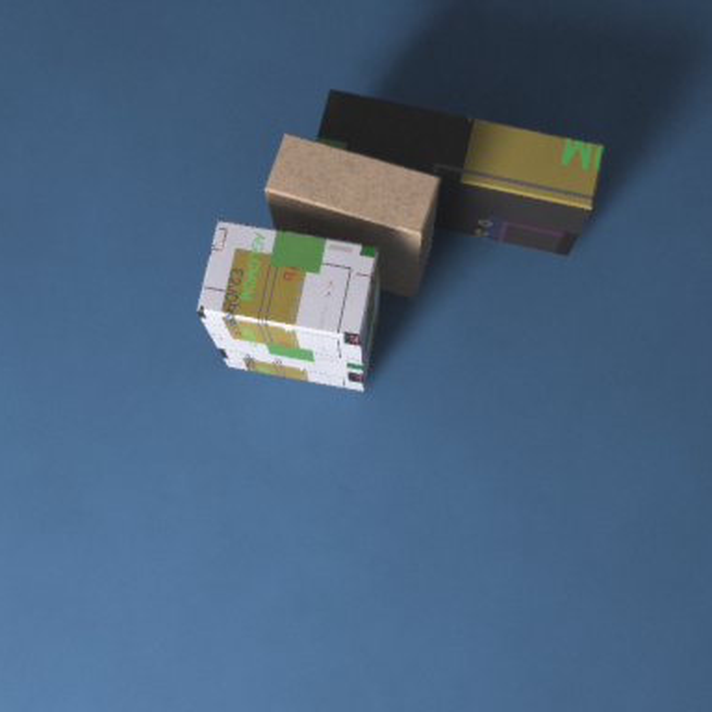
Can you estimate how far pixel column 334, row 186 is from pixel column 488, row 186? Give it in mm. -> approx. 57 mm
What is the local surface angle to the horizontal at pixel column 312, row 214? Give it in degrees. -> approx. 90 degrees
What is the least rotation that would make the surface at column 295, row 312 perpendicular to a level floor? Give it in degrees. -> approx. 90 degrees
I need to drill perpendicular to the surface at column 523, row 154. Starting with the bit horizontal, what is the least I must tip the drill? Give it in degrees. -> approx. 90 degrees
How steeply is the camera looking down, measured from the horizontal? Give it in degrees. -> approx. 76 degrees
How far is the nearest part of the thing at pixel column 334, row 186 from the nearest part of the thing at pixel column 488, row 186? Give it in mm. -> approx. 5 mm
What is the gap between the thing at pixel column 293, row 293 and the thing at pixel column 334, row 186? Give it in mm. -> approx. 9 mm
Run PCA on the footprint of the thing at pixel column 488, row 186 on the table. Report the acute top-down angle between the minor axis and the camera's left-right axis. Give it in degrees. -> approx. 72 degrees
